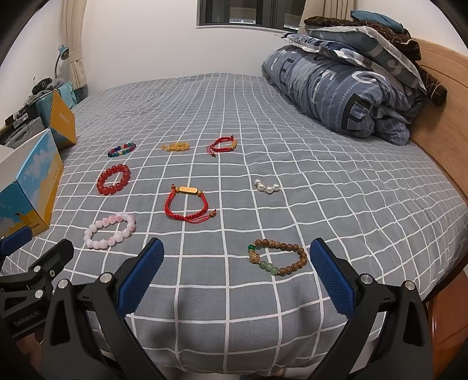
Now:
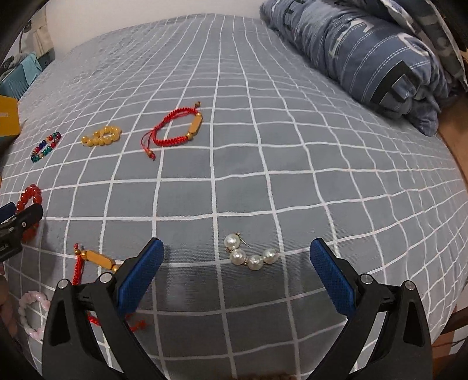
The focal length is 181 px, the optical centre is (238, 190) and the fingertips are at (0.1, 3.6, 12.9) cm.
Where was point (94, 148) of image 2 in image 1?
[172, 151]
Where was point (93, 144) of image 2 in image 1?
[171, 150]
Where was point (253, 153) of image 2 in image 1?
[265, 155]
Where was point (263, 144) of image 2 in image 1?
[269, 152]
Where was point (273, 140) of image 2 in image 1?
[274, 150]
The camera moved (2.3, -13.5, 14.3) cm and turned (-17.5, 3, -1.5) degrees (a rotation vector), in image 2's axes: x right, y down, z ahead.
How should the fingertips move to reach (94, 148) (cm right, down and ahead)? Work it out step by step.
In image 1: (172, 151)
Lens distortion: too large to triangulate
Estimated depth: about 16.2 cm
Right of the camera: about -17.5 cm
Down from the camera: about -5.1 cm
Offset = (right, down, depth) - fingertips = (-17.5, -5.1, 16.2) - (0.1, 3.6, 12.9) = (-17.6, -8.7, 3.3) cm
Between the fingers? no
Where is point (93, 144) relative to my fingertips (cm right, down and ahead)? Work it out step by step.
In image 1: (171, 150)
Lens distortion: too large to triangulate
Estimated depth: about 16.5 cm
Right of the camera: about -18.1 cm
Down from the camera: about -5.7 cm
Offset = (right, down, depth) - fingertips = (-18.1, -5.7, 16.5) - (0.1, 3.6, 12.9) = (-18.2, -9.3, 3.6) cm
Between the fingers? no
